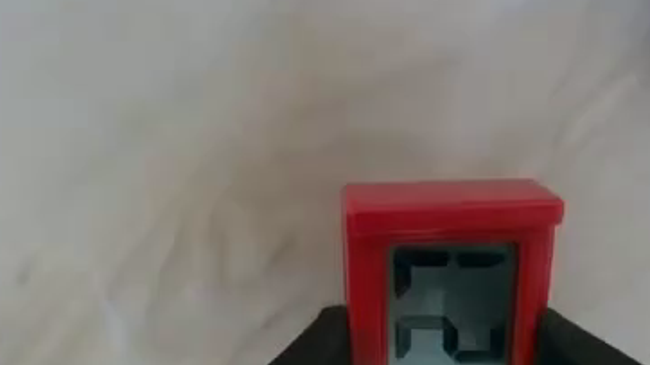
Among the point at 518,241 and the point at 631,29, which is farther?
the point at 631,29

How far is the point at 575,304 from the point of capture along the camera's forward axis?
131 mm

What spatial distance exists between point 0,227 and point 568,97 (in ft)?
0.398

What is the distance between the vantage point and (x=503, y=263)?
9.3 cm

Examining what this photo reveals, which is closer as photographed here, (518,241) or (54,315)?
(518,241)

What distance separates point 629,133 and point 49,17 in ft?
0.388

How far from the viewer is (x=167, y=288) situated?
0.130 meters

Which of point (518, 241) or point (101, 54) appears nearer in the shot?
point (518, 241)

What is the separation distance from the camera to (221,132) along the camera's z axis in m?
0.121

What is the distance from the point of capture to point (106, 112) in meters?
0.121

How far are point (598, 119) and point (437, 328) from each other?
6.0cm

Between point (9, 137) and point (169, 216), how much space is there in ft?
0.111

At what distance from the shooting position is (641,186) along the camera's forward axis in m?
0.123

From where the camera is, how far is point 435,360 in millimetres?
97

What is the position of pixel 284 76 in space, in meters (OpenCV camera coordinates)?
(-0.008, -0.021, 0.118)

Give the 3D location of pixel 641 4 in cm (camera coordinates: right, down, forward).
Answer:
(6.4, -3.6, 11.4)

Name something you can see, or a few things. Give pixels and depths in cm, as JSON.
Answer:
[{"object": "grey display", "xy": [455, 346], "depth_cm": 9.6}]

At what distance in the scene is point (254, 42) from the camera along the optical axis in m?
0.117
